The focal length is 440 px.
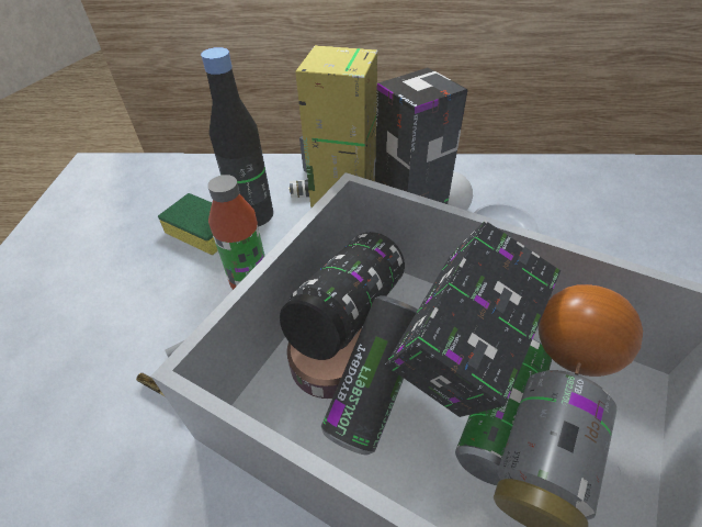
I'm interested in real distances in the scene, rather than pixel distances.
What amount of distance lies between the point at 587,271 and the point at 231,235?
36.2cm

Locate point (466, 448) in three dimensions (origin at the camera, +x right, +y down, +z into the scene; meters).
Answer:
(0.096, 0.154, 0.368)

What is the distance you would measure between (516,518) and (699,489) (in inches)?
5.31

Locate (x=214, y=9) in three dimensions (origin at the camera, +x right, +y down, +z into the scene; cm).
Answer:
(-24.8, -46.2, 80.3)

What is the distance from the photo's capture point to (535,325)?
33.6 cm

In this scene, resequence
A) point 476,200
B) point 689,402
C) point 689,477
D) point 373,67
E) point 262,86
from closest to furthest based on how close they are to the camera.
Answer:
point 689,477 < point 689,402 < point 373,67 < point 476,200 < point 262,86

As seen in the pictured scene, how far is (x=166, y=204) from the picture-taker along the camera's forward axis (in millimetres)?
673

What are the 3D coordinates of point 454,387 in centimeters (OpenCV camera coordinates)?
(7.6, 9.0, 32.3)

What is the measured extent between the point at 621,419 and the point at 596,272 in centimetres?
14.4

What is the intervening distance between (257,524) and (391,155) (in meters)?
0.39

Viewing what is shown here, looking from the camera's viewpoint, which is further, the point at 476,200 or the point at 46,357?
the point at 476,200

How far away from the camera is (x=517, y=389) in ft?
1.29

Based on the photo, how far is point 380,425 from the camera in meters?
0.38

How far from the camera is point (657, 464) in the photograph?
39.7 cm

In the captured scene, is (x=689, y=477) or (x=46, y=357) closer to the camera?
(x=689, y=477)

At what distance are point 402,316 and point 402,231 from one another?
6.01 inches

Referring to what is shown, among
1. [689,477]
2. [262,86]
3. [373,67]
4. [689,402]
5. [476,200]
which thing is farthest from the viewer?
[262,86]

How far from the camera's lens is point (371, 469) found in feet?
1.31

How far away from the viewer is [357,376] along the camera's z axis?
0.38 meters

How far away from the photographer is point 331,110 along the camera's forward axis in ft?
1.57

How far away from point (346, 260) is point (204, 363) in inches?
6.35

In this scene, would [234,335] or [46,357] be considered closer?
[234,335]

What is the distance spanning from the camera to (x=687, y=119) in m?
0.92
